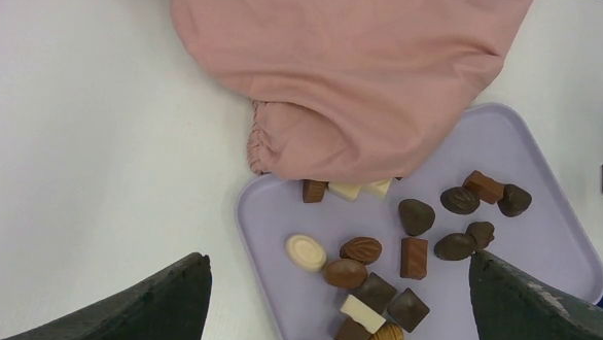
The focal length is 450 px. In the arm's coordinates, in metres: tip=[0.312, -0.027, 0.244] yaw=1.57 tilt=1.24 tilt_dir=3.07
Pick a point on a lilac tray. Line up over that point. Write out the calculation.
Lilac tray: at (541, 241)
Going straight down, the gripper lands at: (292, 322)
Error right in the image ≈ 0.239 m
Error up in the image ≈ 0.077 m
Image right, in the arm's axes = (cos(yaw), sin(yaw)) = (cos(1.57), sin(1.57)) = (0.001, 1.000)
Image up, in the arm's axes = (-sin(yaw), cos(yaw)) = (-1.000, 0.001)
Move = error right × image right + error up × image up = 0.239 × (0.001, 1.000) + 0.077 × (-1.000, 0.001) = (-0.077, 0.239) m
Goal = tip + move = (0.312, -0.027) + (-0.077, 0.239) = (0.235, 0.212) m
Length of the move = √((-0.077)² + 0.239²) = 0.251 m
Lined up already (within 0.02 m)? 0.251 ≥ 0.02, so no
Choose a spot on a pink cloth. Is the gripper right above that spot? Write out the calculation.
Pink cloth: at (360, 42)
Going straight down, the gripper lands at: (292, 322)
Error right in the image ≈ 0.053 m
Error up in the image ≈ 0.248 m
Image right, in the arm's axes = (cos(yaw), sin(yaw)) = (cos(1.57), sin(1.57)) = (0.001, 1.000)
Image up, in the arm's axes = (-sin(yaw), cos(yaw)) = (-1.000, 0.001)
Move = error right × image right + error up × image up = 0.053 × (0.001, 1.000) + 0.248 × (-1.000, 0.001) = (-0.248, 0.053) m
Goal = tip + move = (0.312, -0.027) + (-0.248, 0.053) = (0.064, 0.026) m
Length of the move = √((-0.248)² + 0.053²) = 0.254 m
Lined up (within 0.02 m)? 0.254 ≥ 0.02, so no
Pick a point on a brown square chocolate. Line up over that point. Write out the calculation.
Brown square chocolate: at (415, 246)
Going straight down, the gripper lands at: (292, 322)
Error right in the image ≈ 0.105 m
Error up in the image ≈ 0.064 m
Image right, in the arm's axes = (cos(yaw), sin(yaw)) = (cos(1.57), sin(1.57)) = (0.001, 1.000)
Image up, in the arm's axes = (-sin(yaw), cos(yaw)) = (-1.000, 0.001)
Move = error right × image right + error up × image up = 0.105 × (0.001, 1.000) + 0.064 × (-1.000, 0.001) = (-0.064, 0.105) m
Goal = tip + move = (0.312, -0.027) + (-0.064, 0.105) = (0.248, 0.078) m
Length of the move = √((-0.064)² + 0.105²) = 0.123 m
Lined up already (within 0.02 m)? 0.123 ≥ 0.02, so no
